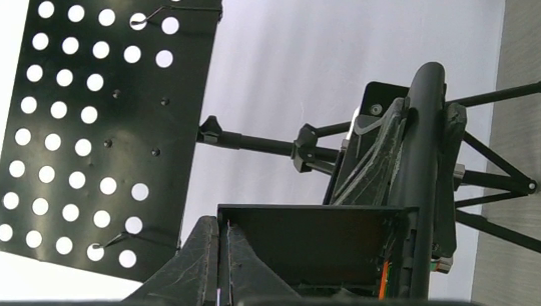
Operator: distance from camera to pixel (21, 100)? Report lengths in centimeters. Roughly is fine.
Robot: 55 centimeters from the camera.
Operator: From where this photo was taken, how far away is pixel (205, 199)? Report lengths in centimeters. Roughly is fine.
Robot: Maybe 80 centimeters.
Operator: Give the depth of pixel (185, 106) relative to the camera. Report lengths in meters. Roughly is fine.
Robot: 0.53 meters.
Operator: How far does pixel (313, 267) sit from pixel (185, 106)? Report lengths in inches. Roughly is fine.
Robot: Around 16 inches, point to point.
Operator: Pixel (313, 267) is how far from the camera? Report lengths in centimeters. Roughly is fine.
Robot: It's 15 centimeters away.
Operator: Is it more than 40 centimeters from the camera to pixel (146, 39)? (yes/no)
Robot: Yes
